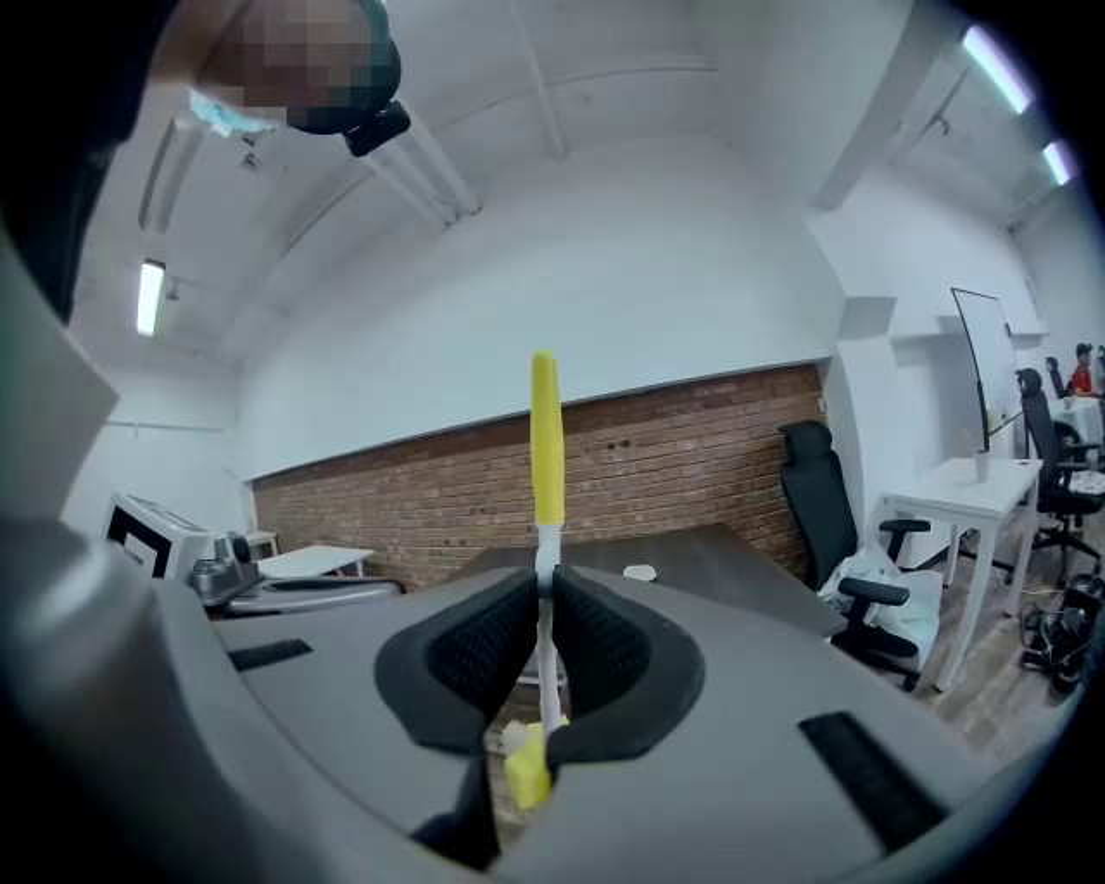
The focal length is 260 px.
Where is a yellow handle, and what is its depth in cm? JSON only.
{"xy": [546, 430], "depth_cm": 11.9}
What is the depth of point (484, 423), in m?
1.35
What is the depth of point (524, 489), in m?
1.29
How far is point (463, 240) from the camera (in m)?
1.28
